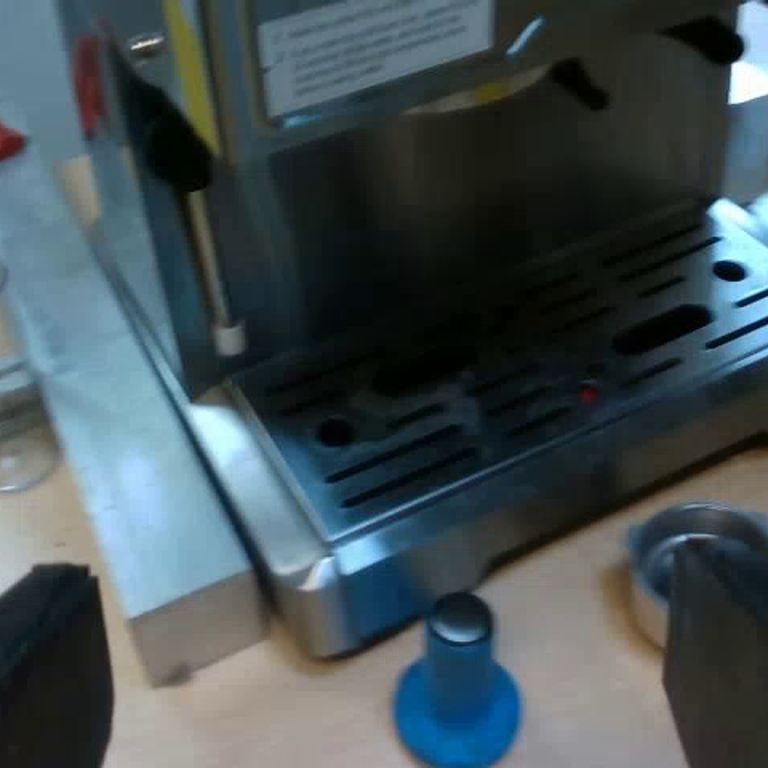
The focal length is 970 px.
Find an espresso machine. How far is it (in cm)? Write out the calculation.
Position in the image: (440, 280)
Edges: (150, 352), (728, 79)
Size in the image = √((728 − 150)² + (352 − 79)²) = 639 px
Real size ≈ 32.3 cm
Depth = focal length × real size ÷ size in the image = 970 × 32.3 ÷ 639 = 49.0 cm
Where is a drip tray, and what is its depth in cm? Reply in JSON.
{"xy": [434, 447], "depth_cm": 41.8}
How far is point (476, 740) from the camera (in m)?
0.365
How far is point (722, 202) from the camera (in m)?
0.542
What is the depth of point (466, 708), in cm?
35.8
